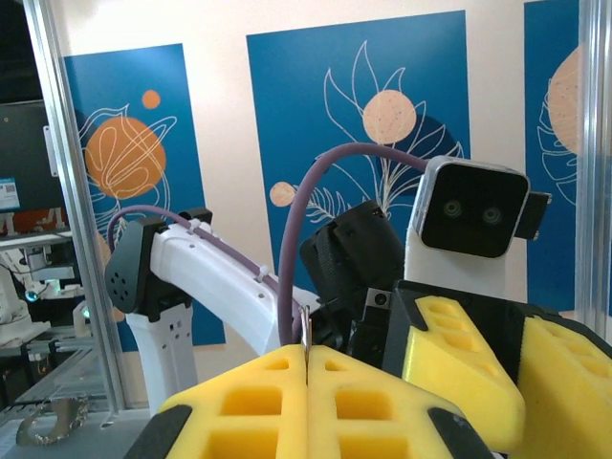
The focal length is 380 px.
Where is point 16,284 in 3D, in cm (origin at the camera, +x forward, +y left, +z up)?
(117.8, 91.0, -17.4)

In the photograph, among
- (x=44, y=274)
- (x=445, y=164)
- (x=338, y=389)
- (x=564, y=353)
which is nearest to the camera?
(x=338, y=389)

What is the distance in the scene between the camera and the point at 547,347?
13.5 centimetres

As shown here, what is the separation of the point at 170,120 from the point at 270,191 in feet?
0.780

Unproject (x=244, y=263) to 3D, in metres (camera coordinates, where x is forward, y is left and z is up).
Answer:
(0.360, 0.057, -0.033)

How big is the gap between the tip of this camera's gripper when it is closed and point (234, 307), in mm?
253

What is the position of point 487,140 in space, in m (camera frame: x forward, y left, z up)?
(0.732, -0.359, 0.175)

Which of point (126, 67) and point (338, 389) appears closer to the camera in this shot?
point (338, 389)

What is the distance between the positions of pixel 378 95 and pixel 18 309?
1.268 meters

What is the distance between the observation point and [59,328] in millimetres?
1223

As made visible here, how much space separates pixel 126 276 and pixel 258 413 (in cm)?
37.1

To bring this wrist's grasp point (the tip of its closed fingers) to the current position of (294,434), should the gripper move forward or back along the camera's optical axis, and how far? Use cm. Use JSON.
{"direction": "back", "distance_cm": 3.8}

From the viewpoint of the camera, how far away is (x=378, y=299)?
0.636ft

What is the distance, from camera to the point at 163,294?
1.386 feet

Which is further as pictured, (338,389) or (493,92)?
(493,92)

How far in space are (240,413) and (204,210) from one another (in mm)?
377

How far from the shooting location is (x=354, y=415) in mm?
72

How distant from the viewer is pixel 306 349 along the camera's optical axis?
8.7cm

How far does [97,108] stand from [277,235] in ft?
1.424

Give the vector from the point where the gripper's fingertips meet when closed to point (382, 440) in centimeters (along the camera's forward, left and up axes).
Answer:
(-3.6, -1.1, 0.1)

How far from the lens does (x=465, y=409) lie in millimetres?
103

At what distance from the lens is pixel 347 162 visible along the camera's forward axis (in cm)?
74.4

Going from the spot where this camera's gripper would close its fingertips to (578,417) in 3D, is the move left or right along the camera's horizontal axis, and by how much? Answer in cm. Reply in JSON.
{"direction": "right", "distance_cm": 8.2}

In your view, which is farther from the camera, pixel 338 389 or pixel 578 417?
pixel 578 417

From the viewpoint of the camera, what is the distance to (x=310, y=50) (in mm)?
710

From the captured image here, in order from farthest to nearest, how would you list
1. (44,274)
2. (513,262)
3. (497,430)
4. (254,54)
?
(44,274) > (513,262) > (254,54) > (497,430)

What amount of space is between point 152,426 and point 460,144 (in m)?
0.779
